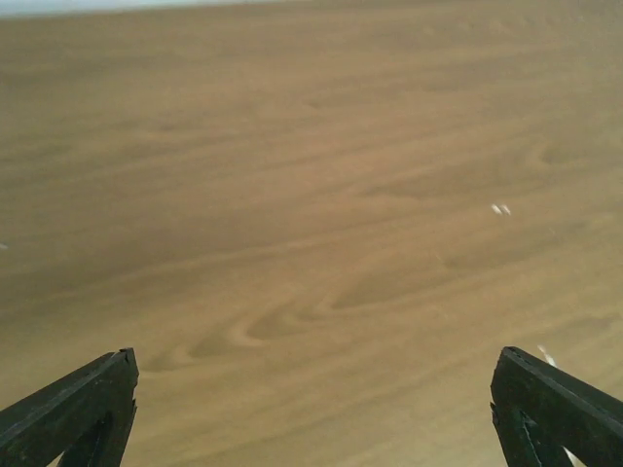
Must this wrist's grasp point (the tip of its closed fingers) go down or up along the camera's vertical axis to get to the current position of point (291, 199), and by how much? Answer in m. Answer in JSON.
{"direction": "up", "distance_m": 0.062}

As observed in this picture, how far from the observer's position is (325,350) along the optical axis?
0.247 m

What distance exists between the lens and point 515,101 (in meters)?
0.376

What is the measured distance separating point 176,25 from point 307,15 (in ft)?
0.400

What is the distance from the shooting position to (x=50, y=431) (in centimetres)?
6.6

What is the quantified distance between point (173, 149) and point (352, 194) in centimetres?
13.8

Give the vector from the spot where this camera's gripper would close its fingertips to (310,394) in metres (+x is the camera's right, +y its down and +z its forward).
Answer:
(-0.001, 0.063, 0.140)

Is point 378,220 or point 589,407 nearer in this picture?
point 589,407

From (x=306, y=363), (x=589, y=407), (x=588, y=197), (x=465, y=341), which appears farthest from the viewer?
(x=588, y=197)

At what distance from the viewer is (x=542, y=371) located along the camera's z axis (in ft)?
0.262

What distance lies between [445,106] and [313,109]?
128 mm

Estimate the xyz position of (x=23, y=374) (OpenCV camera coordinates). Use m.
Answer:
(-0.158, 0.076, 0.209)

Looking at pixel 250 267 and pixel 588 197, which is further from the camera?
pixel 588 197

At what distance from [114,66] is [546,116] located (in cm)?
39.8

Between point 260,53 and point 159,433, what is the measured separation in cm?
30.0

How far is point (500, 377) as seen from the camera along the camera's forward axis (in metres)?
0.090

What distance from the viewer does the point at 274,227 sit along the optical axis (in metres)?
0.273

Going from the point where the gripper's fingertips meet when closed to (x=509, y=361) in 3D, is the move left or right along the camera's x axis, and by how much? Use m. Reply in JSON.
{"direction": "right", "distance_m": 0.045}

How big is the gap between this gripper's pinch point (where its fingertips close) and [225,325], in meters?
0.157

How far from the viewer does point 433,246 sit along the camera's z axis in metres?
0.293

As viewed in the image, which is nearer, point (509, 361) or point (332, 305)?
point (509, 361)

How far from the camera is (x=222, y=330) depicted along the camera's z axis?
239mm

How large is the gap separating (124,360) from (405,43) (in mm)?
387

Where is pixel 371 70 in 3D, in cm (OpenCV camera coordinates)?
(5.7, -15.4, 35.2)

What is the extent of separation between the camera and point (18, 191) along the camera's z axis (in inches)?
9.67

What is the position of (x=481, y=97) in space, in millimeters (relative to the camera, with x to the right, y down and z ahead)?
(166, -136, 368)

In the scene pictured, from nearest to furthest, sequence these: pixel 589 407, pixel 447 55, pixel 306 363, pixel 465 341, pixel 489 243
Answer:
pixel 589 407
pixel 306 363
pixel 465 341
pixel 489 243
pixel 447 55
